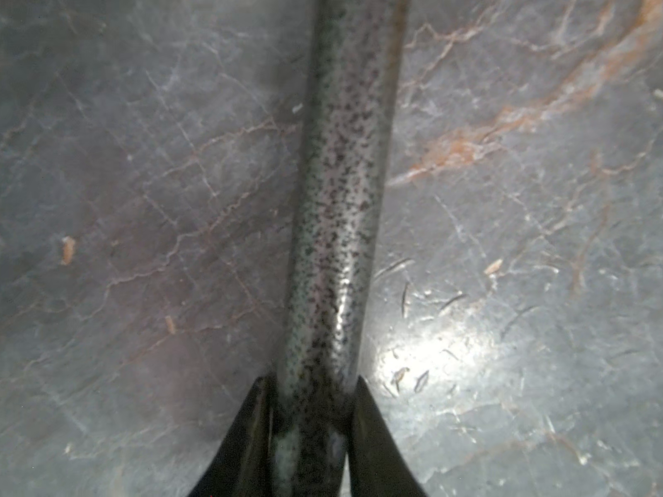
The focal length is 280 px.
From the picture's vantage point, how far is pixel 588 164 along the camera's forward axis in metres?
0.100

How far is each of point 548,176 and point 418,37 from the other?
6.0 cm

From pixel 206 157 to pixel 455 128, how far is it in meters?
0.080

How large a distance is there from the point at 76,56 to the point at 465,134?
12.2cm

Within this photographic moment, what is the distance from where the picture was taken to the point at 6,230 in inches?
3.12

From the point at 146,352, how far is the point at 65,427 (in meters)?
0.039

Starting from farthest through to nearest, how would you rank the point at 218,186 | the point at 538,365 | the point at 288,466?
1. the point at 538,365
2. the point at 218,186
3. the point at 288,466

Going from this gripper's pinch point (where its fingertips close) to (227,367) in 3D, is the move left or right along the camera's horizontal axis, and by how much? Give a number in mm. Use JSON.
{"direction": "left", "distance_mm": 28}

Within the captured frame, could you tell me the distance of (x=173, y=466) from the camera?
0.097 meters

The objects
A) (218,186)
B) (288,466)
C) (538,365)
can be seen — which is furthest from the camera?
(538,365)

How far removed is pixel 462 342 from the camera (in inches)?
4.06

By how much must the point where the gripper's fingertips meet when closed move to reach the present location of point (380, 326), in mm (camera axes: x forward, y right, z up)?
(2, 25, 23)

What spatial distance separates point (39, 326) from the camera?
0.084 meters

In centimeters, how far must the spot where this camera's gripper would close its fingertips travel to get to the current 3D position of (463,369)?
5.6

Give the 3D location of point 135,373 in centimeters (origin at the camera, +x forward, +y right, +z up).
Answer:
(9.0, -6.8, -4.0)

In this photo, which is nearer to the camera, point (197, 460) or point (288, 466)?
point (288, 466)

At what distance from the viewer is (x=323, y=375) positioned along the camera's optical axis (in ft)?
0.239

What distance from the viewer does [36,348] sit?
85 millimetres

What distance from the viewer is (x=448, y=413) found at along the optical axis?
0.106 m

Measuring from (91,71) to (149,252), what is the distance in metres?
0.054

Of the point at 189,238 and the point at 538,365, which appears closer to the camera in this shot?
the point at 189,238

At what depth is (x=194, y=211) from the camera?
3.38 inches

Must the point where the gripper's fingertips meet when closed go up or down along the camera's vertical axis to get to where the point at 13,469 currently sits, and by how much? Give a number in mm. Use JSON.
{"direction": "down", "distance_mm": 25}

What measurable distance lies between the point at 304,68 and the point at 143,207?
65 mm

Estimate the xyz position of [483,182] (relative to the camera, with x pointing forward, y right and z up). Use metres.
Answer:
(0.096, 0.050, 0.020)

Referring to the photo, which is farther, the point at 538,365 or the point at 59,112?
the point at 538,365

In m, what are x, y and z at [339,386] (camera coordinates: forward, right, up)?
(0.073, 0.002, -0.033)
